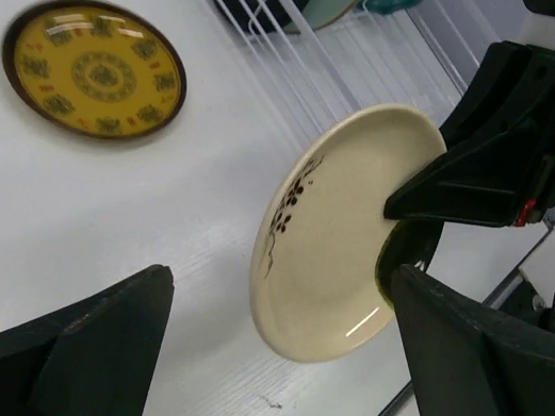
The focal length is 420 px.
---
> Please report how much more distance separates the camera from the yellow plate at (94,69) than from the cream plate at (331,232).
Approximately 16.6 cm.
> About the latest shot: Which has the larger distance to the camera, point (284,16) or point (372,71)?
Point (372,71).
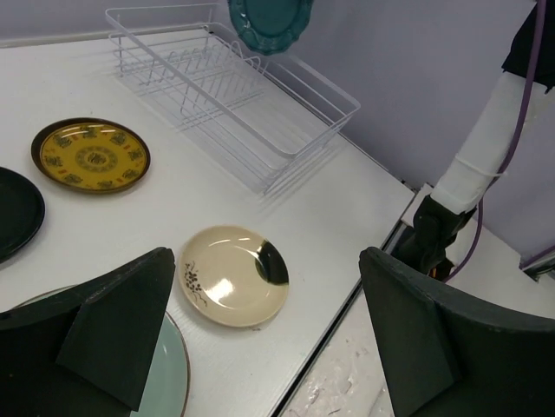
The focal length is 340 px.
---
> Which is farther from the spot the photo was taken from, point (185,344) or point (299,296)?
Point (299,296).
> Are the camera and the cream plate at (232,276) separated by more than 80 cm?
No.
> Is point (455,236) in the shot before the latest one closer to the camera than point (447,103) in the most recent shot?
Yes.
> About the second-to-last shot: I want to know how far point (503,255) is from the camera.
Approximately 56.1 cm.
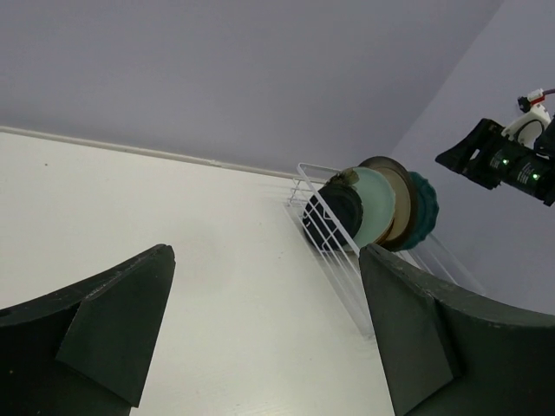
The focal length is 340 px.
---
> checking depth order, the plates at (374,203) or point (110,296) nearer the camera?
Point (110,296).
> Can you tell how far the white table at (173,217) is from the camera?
Approximately 62.5 cm.
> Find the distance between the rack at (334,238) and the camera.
Approximately 69.2 cm.
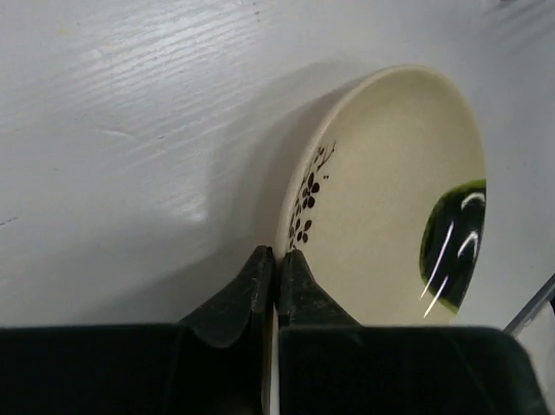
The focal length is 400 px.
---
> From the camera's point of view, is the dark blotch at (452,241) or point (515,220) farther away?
Point (515,220).
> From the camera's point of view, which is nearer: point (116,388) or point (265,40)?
Point (116,388).
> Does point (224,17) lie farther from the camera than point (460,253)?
No.
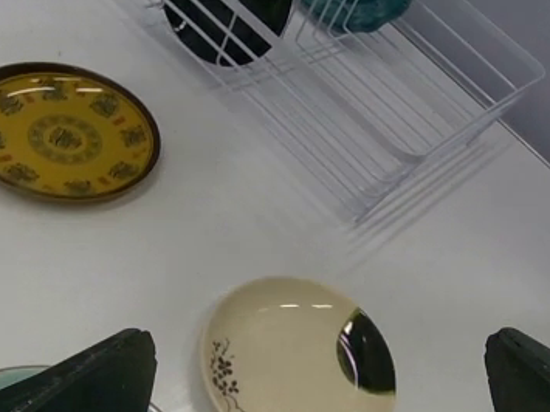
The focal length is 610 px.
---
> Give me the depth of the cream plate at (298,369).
Approximately 44.7 cm.
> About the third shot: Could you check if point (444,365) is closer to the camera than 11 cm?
Yes.
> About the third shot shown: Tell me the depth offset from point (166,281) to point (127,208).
Approximately 44.7 cm.
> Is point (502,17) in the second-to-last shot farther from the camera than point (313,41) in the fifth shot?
No.
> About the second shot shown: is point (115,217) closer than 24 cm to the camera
No.
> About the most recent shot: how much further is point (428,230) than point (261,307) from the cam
Approximately 13.1 cm.
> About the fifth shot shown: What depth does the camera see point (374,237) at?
Approximately 56.8 cm.
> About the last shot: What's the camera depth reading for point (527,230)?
Approximately 65.9 cm.
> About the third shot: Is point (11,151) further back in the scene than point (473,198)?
No.
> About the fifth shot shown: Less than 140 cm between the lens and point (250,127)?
Yes.
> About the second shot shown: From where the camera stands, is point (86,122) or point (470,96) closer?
Point (86,122).
